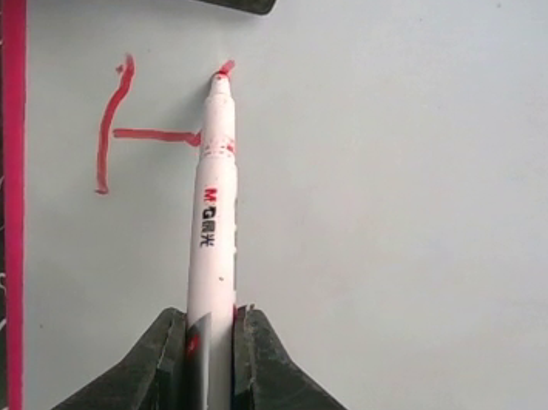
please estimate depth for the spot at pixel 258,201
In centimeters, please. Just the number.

20.9

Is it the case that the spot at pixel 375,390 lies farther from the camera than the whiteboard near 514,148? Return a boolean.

True

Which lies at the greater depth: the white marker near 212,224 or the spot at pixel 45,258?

spot at pixel 45,258

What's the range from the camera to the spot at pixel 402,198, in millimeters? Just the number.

216

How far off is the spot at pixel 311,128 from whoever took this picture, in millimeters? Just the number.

192

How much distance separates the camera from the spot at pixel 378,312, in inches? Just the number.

10.1

